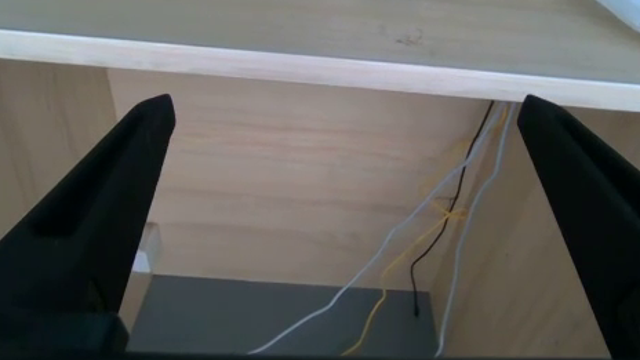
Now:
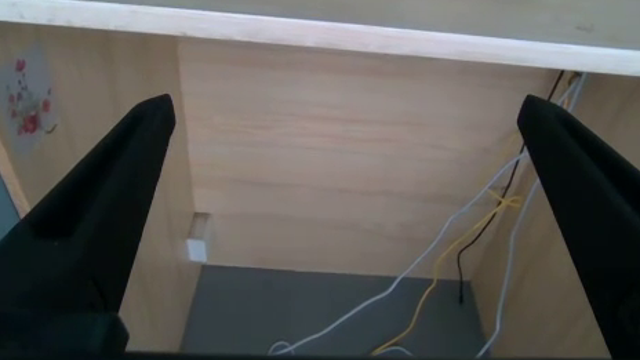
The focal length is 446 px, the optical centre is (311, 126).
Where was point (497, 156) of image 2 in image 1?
[443, 165]
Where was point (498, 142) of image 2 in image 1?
[444, 151]
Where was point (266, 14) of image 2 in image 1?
[39, 27]
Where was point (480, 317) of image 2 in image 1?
[435, 330]
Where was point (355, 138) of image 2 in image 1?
[294, 146]
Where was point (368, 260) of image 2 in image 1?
[322, 269]
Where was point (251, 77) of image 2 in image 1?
[180, 84]
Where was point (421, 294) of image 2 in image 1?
[373, 305]
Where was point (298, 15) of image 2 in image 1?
[75, 29]
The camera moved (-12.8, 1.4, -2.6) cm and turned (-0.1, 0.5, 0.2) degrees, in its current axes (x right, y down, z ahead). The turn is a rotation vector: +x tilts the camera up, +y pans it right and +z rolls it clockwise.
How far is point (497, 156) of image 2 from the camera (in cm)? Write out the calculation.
In image 1: (443, 165)
Lens distortion: small
Without the rotation = (443, 165) rotated by (0.1, -0.5, -0.2) degrees = (439, 164)
Shift in x = 439 - 497 = -58 px
Pixels from centre = 439 - 311 = 128 px
Depth = (focal length × move right - pixels from centre × move ahead) / shift = (446 × (-12.8) - 128 × (-2.6)) / (-58) = (-5708.8 - (-332.8)) / (-58) = -5376 / (-58) = 92.7 cm
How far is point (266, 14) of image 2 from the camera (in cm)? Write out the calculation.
In image 1: (39, 27)
Lens distortion: small
Without the rotation = (39, 27) rotated by (0.1, -0.5, -0.2) degrees = (33, 27)
Shift in x = 33 - 266 = -233 px
Pixels from centre = 33 - 311 = -278 px
Depth = (focal length × move right - pixels from centre × move ahead) / shift = (446 × (-12.8) - (-278) × (-2.6)) / (-233) = (-5708.8 - 722.8) / (-233) = -6431.6 / (-233) = 27.6 cm
